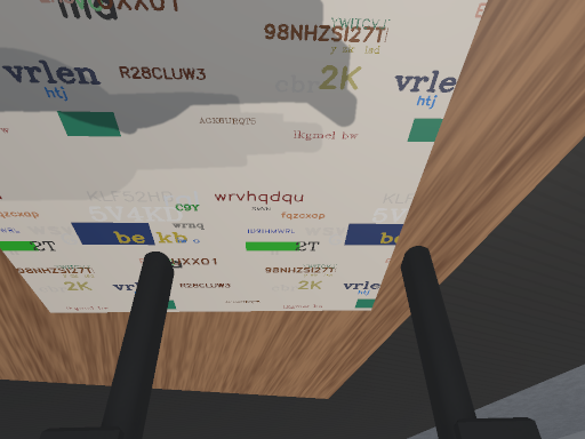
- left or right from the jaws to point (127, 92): Left.
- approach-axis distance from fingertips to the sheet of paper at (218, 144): 6 centimetres.
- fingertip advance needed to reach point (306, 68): 6 centimetres.
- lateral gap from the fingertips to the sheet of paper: 3 centimetres left.
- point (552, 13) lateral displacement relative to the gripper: 9 centimetres right.
